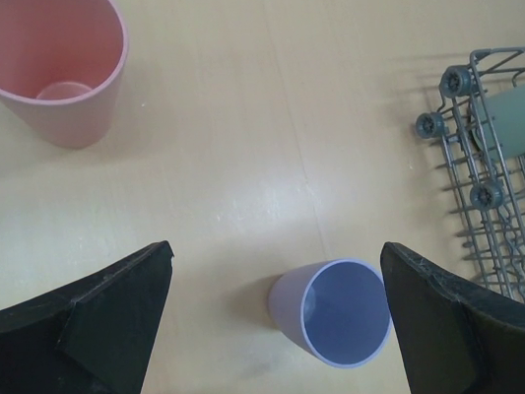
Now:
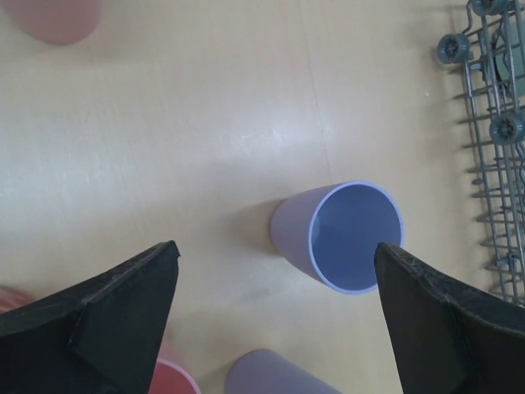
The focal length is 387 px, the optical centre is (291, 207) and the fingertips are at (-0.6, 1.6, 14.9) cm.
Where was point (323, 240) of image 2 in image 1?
[317, 316]
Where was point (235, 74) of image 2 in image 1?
[231, 161]
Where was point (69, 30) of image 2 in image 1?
[84, 137]
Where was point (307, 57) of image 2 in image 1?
[296, 142]
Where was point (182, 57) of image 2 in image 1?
[183, 150]
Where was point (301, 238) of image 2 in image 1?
[295, 312]
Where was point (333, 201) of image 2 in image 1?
[326, 276]
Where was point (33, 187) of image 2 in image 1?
[46, 276]
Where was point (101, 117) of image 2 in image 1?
[110, 208]
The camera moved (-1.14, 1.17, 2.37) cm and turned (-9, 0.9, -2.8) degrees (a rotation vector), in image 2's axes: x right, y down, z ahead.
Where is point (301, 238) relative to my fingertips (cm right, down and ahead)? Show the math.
Match in image 1: (295, 312)
Lens distortion: small
Corrected for the turn = (295, 312) rotated by (9, -0.9, 2.8) degrees = (285, 249)
Parallax in x = 285 - 301 = -16 px
Pixels from centre = 285 - 291 = -6 px
Depth = (focal length * move right - pixels from centre * move ahead) / parallax = (387 * (-1.14) - (-6) * 2.37) / (-16) = (-441.18 - (-14.22)) / (-16) = -426.96 / (-16) = 26.7 cm
Right of the camera = (x - centre x) * depth / focal length = (301 - 291) * 26.7 / 387 = 0.7 cm
Down from the camera = (y - centre y) * depth / focal length = (238 - 207) * 26.7 / 387 = 2.1 cm
Offset = (right, down, depth) - fingertips = (0.7, 2.1, 26.7) - (-0.6, 1.6, 14.9) = (1.3, 0.5, 11.8) cm
Between the fingers? no
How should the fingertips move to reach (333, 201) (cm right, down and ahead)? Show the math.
Match in image 1: (326, 276)
Lens distortion: small
Corrected for the turn = (326, 276) rotated by (9, -0.9, 2.8) degrees = (317, 216)
Parallax in x = 317 - 333 = -16 px
Pixels from centre = 317 - 291 = 26 px
Depth = (focal length * move right - pixels from centre * move ahead) / parallax = (387 * (-1.14) - 26 * 2.37) / (-16) = (-441.18 - 61.62) / (-16) = -502.8 / (-16) = 31.4 cm
Right of the camera = (x - centre x) * depth / focal length = (333 - 291) * 31.4 / 387 = 3.4 cm
Down from the camera = (y - centre y) * depth / focal length = (201 - 207) * 31.4 / 387 = -0.5 cm
Offset = (right, down, depth) - fingertips = (3.4, -0.5, 31.4) - (-0.6, 1.6, 14.9) = (4.0, -2.1, 16.5) cm
Between the fingers? no
